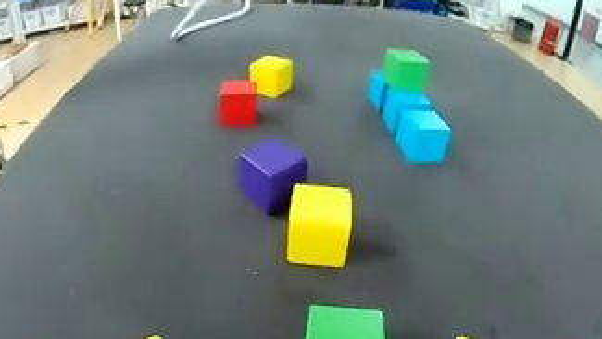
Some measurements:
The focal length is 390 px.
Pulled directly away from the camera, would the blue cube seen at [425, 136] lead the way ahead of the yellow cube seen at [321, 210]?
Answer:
Yes
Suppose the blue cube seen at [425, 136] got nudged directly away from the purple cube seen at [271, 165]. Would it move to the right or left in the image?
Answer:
Right
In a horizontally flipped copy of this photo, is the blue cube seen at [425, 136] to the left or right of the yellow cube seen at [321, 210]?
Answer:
Left
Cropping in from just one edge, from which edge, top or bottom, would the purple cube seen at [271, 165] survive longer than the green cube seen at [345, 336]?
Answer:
Bottom
